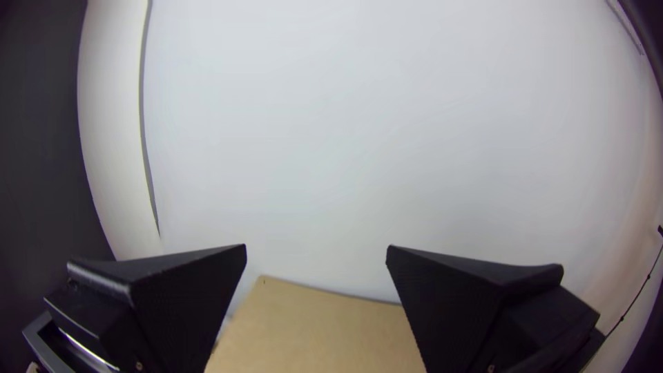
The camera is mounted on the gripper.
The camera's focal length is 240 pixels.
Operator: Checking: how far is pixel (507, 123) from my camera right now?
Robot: It's about 14.0 in away.
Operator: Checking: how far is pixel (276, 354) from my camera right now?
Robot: It's about 16.7 in away.
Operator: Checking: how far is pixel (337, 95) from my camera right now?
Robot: It's about 16.2 in away.
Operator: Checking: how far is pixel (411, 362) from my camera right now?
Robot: It's about 16.3 in away.
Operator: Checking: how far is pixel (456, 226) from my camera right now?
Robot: It's about 18.7 in away.
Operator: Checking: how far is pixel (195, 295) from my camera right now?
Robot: It's about 2.4 in away.
